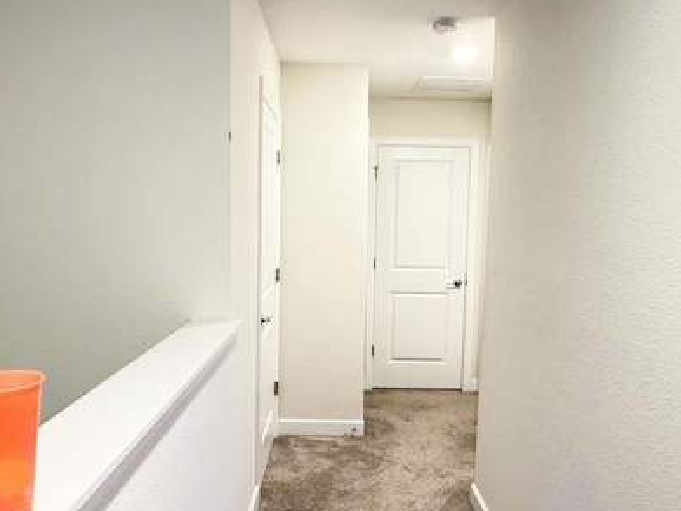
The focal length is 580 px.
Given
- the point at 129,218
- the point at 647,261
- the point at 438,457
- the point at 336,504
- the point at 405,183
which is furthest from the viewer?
the point at 405,183

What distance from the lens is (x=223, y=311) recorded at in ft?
6.50

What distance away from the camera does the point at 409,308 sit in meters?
4.58

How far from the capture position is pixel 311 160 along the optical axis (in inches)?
137

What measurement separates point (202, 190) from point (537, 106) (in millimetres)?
1186

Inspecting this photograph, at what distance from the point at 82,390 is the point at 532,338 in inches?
61.9

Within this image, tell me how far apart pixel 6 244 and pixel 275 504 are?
1.65 metres

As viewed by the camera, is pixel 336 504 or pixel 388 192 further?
pixel 388 192

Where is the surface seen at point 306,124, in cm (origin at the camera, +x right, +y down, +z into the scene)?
(-20, -78, 348)

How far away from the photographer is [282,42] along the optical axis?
3059mm

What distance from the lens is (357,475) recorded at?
10.1 feet

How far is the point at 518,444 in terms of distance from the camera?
213cm

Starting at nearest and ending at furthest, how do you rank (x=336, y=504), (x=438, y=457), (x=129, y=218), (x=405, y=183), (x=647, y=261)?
(x=647, y=261), (x=129, y=218), (x=336, y=504), (x=438, y=457), (x=405, y=183)

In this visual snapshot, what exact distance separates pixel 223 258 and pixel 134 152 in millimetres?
463

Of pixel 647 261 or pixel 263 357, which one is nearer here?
pixel 647 261

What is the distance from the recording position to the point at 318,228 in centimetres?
353

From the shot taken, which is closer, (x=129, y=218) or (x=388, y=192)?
(x=129, y=218)

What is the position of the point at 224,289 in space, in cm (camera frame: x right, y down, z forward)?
(-39, 12, 197)

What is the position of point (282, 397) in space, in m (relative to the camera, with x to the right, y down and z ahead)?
(-0.36, 0.89, 3.63)

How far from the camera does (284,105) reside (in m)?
3.48

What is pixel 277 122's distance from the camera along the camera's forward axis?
322 cm

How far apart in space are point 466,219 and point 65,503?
4.03m

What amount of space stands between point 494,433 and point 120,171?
5.92 ft
